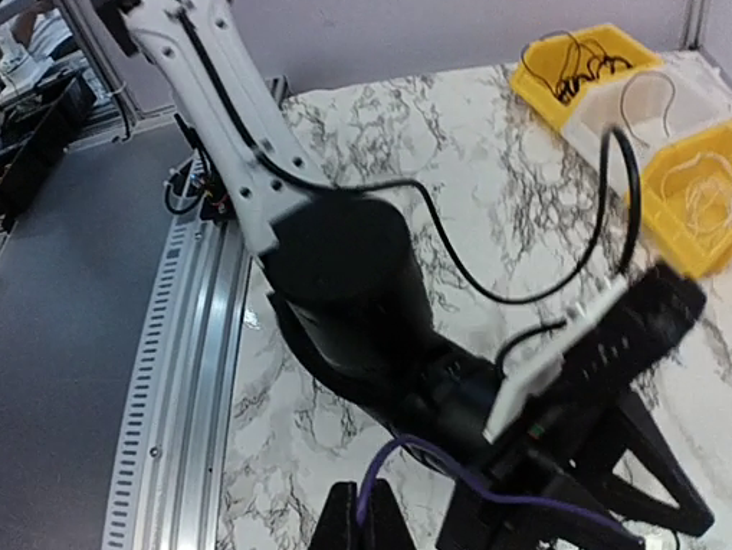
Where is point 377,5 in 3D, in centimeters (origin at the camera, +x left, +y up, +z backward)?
(-1.9, 41.4, -68.7)

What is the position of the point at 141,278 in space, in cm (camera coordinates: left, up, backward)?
(28.1, -0.7, -58.0)

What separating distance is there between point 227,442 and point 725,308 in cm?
49.9

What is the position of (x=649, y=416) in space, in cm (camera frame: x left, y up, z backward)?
(-12.8, -6.5, -19.4)

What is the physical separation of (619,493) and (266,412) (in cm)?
32.2

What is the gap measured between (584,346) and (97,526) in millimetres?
476

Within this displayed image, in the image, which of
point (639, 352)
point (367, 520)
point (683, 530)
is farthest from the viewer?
point (683, 530)

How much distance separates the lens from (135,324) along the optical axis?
1.766 feet

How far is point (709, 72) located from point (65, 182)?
3.610 ft

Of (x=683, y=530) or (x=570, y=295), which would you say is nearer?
(x=683, y=530)

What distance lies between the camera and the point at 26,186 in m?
0.73

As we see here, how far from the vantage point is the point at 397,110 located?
670 millimetres

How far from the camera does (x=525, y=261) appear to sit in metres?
0.48

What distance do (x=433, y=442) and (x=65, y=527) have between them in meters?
0.43

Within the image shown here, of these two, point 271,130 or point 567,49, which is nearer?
point 271,130

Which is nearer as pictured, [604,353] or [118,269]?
[604,353]

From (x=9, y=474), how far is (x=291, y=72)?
730 millimetres

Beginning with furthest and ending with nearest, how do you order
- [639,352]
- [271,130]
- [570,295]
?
[570,295], [271,130], [639,352]

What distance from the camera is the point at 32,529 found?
1.325 feet

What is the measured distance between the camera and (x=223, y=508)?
0.39m

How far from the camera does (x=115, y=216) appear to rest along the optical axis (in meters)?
0.66

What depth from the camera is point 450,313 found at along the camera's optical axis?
469 millimetres

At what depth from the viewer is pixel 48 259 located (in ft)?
2.12
